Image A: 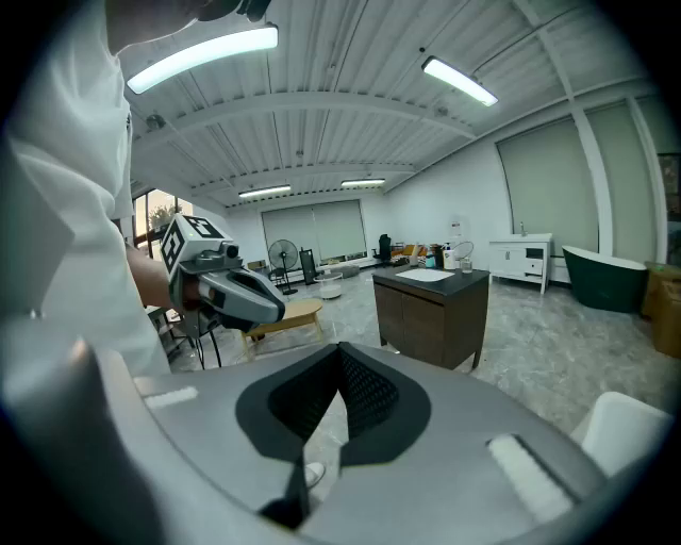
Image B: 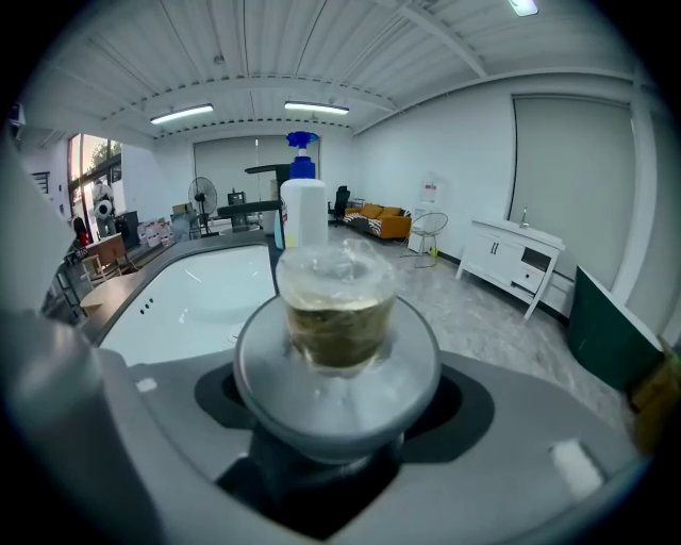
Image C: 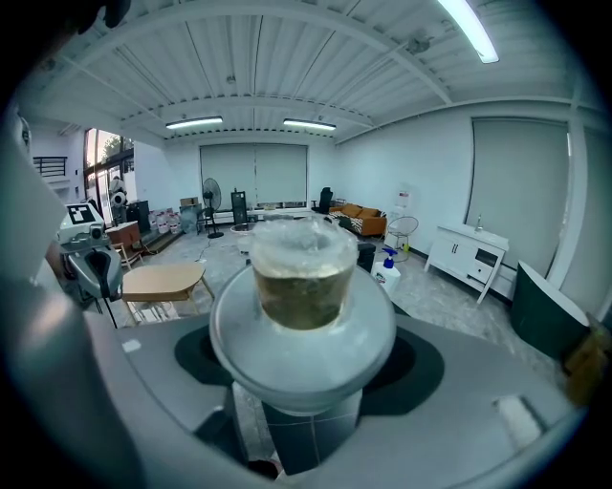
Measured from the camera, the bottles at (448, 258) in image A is 3.5 ft away.
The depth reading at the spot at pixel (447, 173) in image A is 10.2 ft.
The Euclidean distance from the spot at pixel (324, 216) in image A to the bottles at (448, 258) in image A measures 16.4 ft.
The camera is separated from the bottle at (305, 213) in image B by 0.5 ft.
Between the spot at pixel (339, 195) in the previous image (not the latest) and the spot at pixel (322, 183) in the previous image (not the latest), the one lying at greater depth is the spot at pixel (339, 195) in the previous image (not the latest).
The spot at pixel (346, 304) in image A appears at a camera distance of 9.4 ft.
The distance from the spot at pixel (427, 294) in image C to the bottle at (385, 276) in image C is 5.7 ft.
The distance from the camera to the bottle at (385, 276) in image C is 1.3 ft.
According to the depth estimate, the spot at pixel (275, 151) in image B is 12.4 ft from the camera.
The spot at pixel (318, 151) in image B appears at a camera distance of 13.7 ft.
